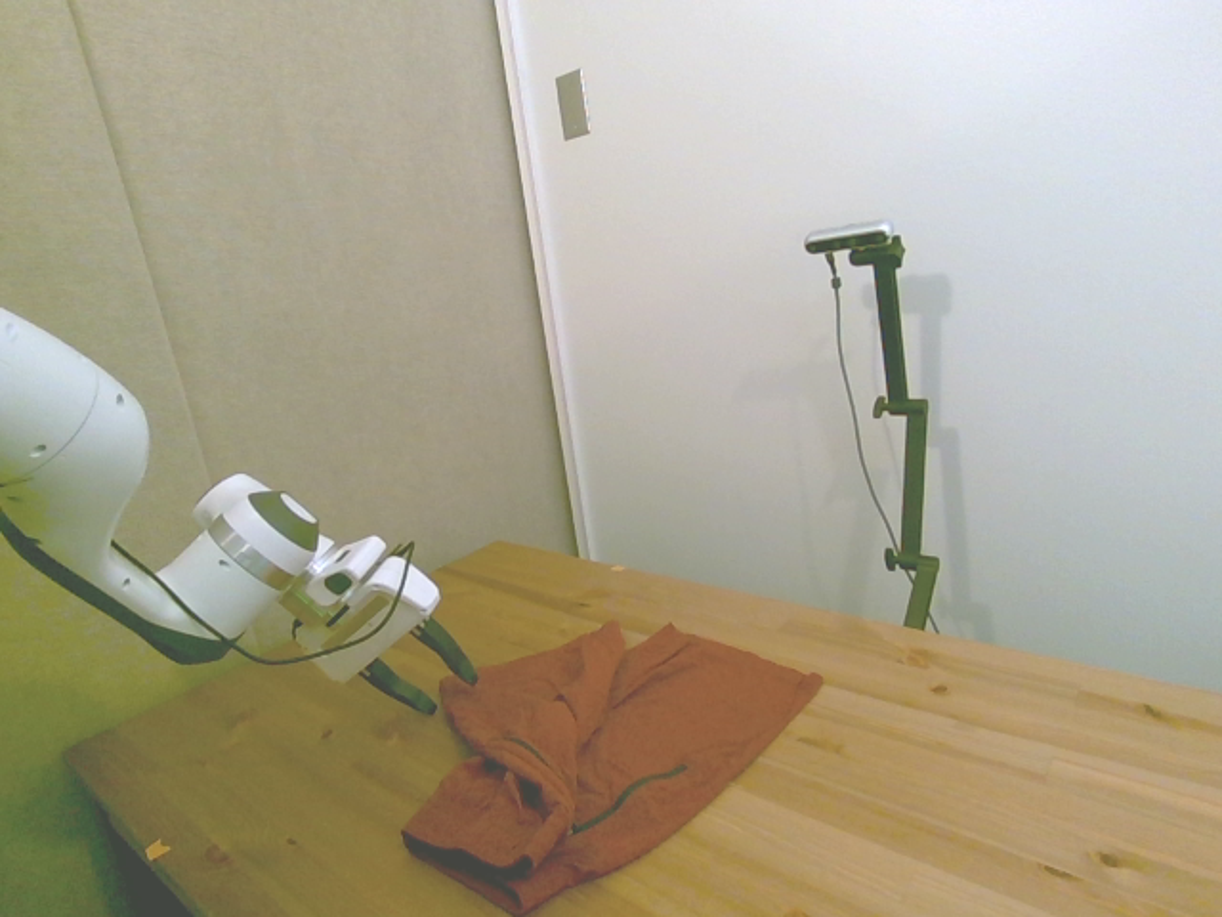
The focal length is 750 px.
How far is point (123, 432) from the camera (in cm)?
54.4
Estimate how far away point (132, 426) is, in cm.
55.3
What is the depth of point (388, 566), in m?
0.81
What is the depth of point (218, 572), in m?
0.70
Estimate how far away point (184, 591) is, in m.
0.69
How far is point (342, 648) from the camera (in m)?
0.87
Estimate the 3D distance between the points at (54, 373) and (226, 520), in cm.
25.0
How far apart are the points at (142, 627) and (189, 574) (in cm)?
5.9
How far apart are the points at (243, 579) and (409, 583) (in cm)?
16.6
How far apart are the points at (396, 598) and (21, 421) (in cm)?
40.0
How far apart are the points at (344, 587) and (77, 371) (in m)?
0.35
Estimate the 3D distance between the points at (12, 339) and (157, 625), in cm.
30.0
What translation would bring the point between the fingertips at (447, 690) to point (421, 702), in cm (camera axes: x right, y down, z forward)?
-3.5, 1.8, 1.3
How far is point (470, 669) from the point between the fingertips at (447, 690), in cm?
4.8
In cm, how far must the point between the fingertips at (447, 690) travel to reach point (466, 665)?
5.1
